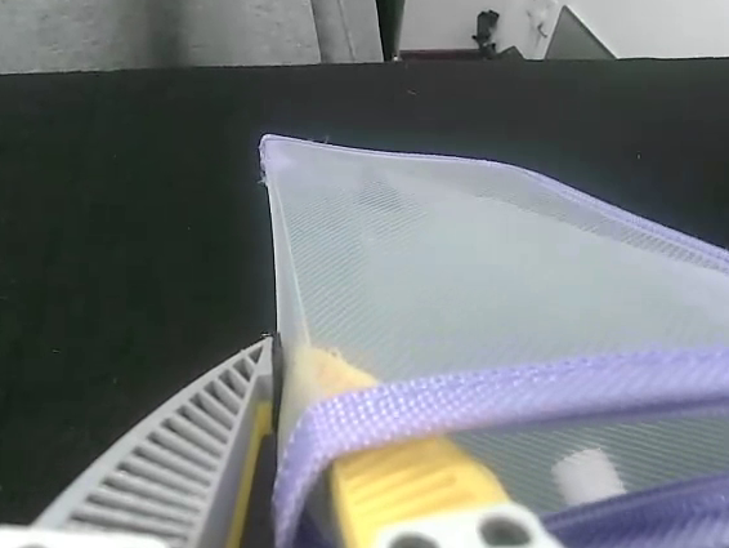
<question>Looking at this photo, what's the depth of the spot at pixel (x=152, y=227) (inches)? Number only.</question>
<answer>11.8</answer>
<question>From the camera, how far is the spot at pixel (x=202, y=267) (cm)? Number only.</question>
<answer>28.3</answer>
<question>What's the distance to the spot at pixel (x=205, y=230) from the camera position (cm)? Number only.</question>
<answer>30.0</answer>
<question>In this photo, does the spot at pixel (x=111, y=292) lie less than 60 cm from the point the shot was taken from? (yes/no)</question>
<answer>Yes</answer>
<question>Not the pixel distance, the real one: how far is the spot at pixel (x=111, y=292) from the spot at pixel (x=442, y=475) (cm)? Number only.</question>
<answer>22.5</answer>
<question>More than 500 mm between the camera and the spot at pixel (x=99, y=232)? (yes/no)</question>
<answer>No</answer>
